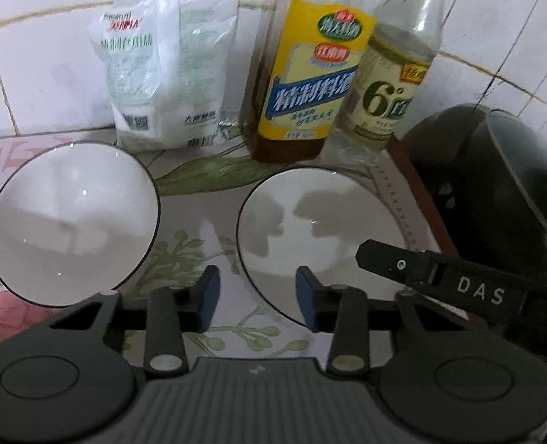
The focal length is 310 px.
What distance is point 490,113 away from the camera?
0.290 m

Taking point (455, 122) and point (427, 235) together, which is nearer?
point (427, 235)

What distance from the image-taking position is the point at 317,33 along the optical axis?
0.186m

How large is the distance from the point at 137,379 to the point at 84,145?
0.594 ft

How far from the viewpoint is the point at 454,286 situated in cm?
12.0

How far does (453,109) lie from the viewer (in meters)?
0.369

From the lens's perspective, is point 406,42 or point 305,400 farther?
point 406,42

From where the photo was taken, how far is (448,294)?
12.2 cm

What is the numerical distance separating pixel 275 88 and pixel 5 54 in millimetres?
250

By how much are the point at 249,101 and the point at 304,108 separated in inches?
2.25

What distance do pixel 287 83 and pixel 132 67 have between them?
0.390ft

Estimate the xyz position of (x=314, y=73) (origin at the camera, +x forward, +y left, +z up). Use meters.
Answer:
(0.216, -0.032, 0.112)

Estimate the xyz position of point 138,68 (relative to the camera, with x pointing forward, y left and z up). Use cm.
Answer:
(19.6, 10.0, 11.4)

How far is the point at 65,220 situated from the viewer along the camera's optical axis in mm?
191

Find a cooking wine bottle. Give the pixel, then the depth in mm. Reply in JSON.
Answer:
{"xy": [306, 81], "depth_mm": 222}

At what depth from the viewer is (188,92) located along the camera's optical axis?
0.227 m

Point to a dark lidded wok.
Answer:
(523, 202)

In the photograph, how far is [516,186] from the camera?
22.8cm

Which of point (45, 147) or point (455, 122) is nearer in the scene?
point (45, 147)

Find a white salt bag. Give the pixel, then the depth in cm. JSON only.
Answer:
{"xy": [165, 73], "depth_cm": 20.8}

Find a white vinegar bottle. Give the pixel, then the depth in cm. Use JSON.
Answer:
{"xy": [394, 81], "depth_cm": 24.1}
